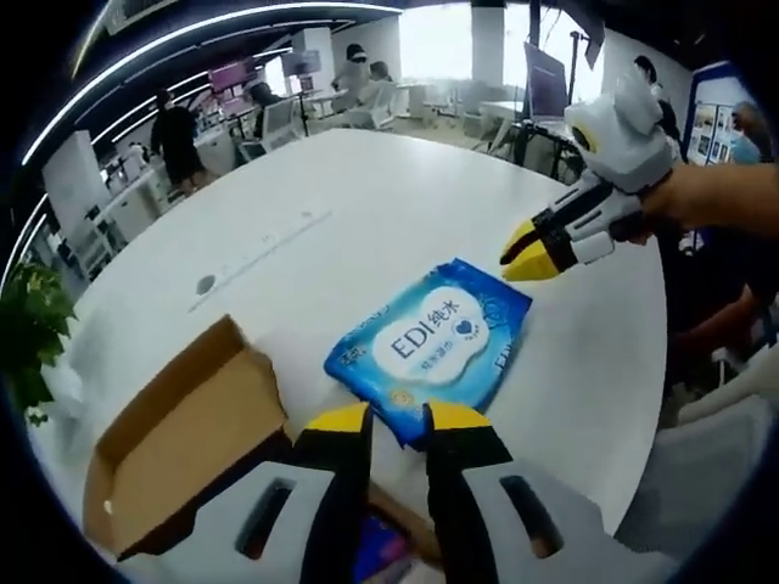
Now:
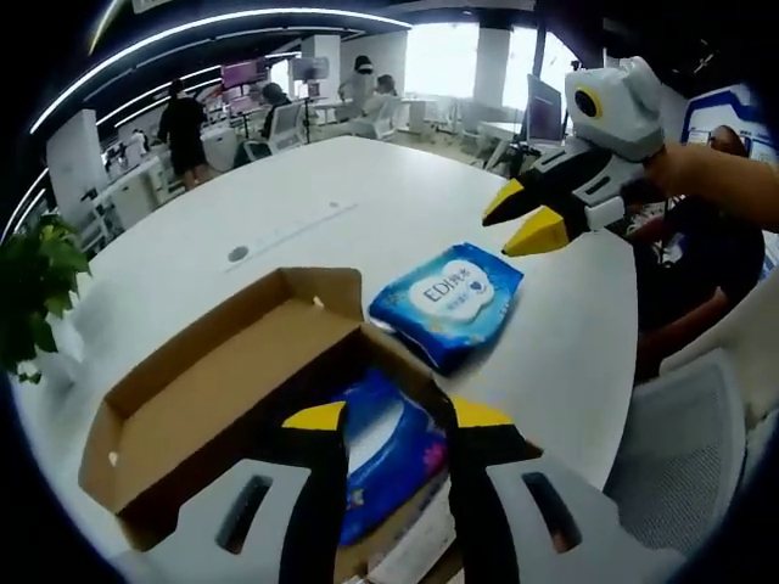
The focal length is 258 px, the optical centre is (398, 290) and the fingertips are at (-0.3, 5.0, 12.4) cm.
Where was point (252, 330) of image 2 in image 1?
[207, 387]
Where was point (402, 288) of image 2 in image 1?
[363, 339]
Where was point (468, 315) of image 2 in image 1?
[449, 376]
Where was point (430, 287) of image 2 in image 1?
[401, 336]
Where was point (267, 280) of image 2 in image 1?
[214, 331]
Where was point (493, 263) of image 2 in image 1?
[491, 288]
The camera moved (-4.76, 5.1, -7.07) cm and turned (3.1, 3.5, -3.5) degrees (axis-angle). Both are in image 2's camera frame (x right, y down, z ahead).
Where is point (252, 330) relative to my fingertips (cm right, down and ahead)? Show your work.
In image 1: (207, 387)
Lens distortion: too large to triangulate
Estimated depth: about 24.7 cm
Right of the camera: about -16.0 cm
Down from the camera: about 4.4 cm
From the fingertips = (right, down, depth) - fingertips = (-16.0, 4.4, 24.7) - (-0.3, 5.0, 12.4) = (-15.7, -0.6, 12.3) cm
Would the fingertips close on that exact spot? no
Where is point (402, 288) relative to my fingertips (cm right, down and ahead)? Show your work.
In image 1: (363, 339)
Lens distortion: small
With the camera's turn undone = (363, 339) rotated by (-3.1, -3.5, 3.5) degrees = (343, 351)
Shift in y = 351 - 288 = 63 px
Pixels from centre = 351 - 290 = 61 px
Depth = (focal length * move down - pixels from centre * move ahead) / shift = (258 * 5.1 - 61 * (-7.07)) / 63 = (1315.8 - (-431.27)) / 63 = 1747.07 / 63 = 27.7 cm
Right of the camera = (x - centre x) * depth / focal length = (402 - 398) * 27.7 / 258 = 0.4 cm
Down from the camera = (y - centre y) * depth / focal length = (288 - 290) * 27.7 / 258 = -0.2 cm
From the fingertips = (right, down, depth) - fingertips = (0.4, -0.2, 27.7) - (-0.3, 5.0, 12.4) = (0.7, -5.2, 15.3) cm
Would the fingertips close on that exact spot? no
